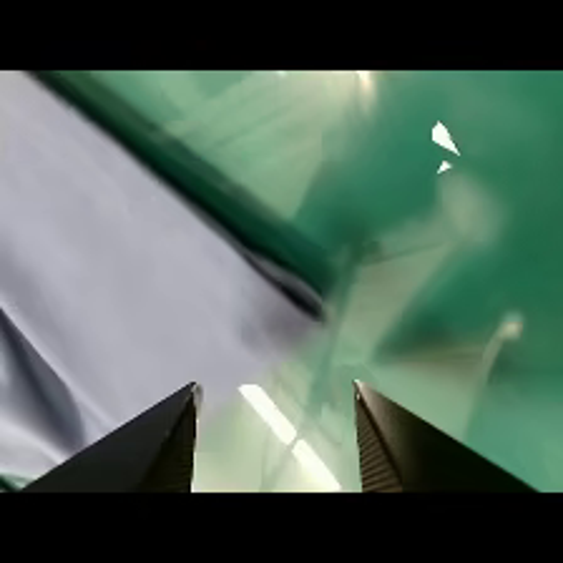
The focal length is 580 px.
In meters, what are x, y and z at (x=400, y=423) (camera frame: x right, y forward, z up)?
(0.036, 0.132, -0.025)

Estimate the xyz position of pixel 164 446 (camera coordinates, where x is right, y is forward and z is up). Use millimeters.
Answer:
(-18, 132, -30)

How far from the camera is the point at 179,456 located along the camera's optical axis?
145mm

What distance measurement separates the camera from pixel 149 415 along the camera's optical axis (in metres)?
0.141

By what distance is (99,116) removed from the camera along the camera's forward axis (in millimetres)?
165

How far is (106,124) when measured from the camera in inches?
6.53

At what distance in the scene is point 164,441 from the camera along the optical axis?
5.17 inches

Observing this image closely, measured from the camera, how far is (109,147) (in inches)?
6.72

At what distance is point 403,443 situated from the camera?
0.122 m

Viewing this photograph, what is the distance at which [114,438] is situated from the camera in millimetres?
128

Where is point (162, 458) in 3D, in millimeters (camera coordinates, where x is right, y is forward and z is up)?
(-19, 131, -33)

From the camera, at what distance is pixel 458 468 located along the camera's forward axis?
10.9 cm
